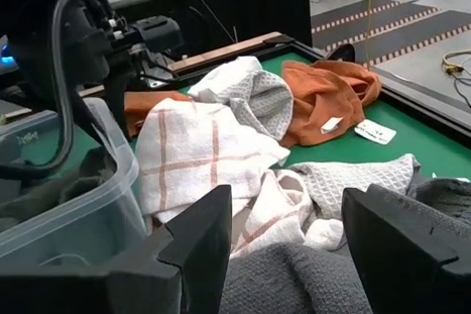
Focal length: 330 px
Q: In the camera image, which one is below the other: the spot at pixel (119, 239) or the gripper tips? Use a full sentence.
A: In the camera image, the spot at pixel (119, 239) is below the gripper tips.
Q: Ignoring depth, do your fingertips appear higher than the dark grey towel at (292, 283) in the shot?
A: Yes.
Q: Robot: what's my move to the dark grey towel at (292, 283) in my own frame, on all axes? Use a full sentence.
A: Travel 0.6 centimetres to the right, 6.5 centimetres down and 3.0 centimetres forward.
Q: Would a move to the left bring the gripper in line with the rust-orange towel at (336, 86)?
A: no
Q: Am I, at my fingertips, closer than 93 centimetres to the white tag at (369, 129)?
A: yes
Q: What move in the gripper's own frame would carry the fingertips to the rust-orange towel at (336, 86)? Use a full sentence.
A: It's 10.2 centimetres to the right, 3.6 centimetres down and 38.5 centimetres forward in the gripper's frame.
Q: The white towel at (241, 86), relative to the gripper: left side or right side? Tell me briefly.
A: Looks like left.
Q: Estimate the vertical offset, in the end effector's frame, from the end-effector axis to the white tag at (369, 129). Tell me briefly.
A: The gripper should go 9.1 centimetres down.
